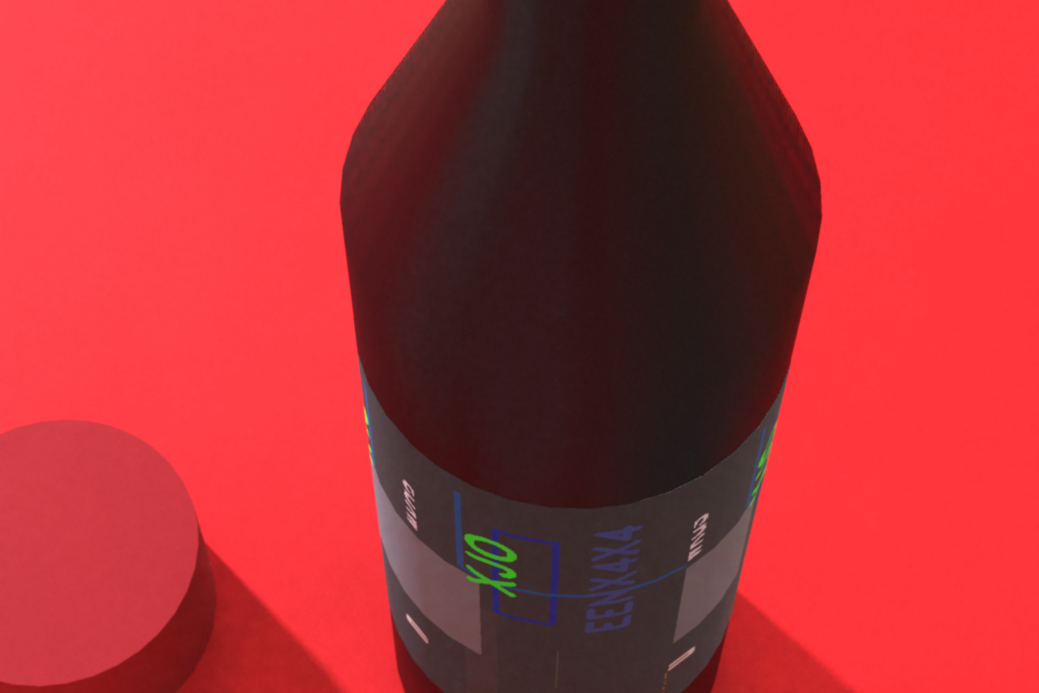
How far does the spot at pixel column 545, row 550 sit from the spot at pixel column 704, row 558 (centimetres)? No need to be exact.
The direct distance between the spot at pixel column 704, row 558 and the spot at pixel column 545, row 550 works out to 4 cm.
How far does the spot at pixel column 783, row 84 lie from the point of view of this shot (centimetres)? No need to be exact.
The camera sees the spot at pixel column 783, row 84 at a depth of 58 cm.
The spot at pixel column 550, row 385 or the spot at pixel column 221, row 157, farther from camera?
In this photo, of the spot at pixel column 550, row 385 and the spot at pixel column 221, row 157, the more distant one is the spot at pixel column 221, row 157.
How far away does the spot at pixel column 545, row 550 sit from the point where this was shot (centimetres)? No need to be exact.
The spot at pixel column 545, row 550 lies at roughly 36 cm from the camera.
For this image, determine the depth of the spot at pixel column 642, row 230. Answer in centimetres. No need to be exact.
The depth of the spot at pixel column 642, row 230 is 30 cm.
What distance separates the spot at pixel column 704, row 558 from the camera (centimetres)? No need to be exact.
Seen from the camera, the spot at pixel column 704, row 558 lies at a depth of 39 cm.
I need the actual distance from the spot at pixel column 642, row 230 to the spot at pixel column 768, row 90, not the on-screen one. Answer in centimetres. No need to be exact.
The spot at pixel column 768, row 90 lies at a distance from the spot at pixel column 642, row 230 of about 3 cm.
How far back from the lens is the spot at pixel column 768, row 90 (centimetres)? No need to be exact.
The spot at pixel column 768, row 90 sits 31 cm from the camera.
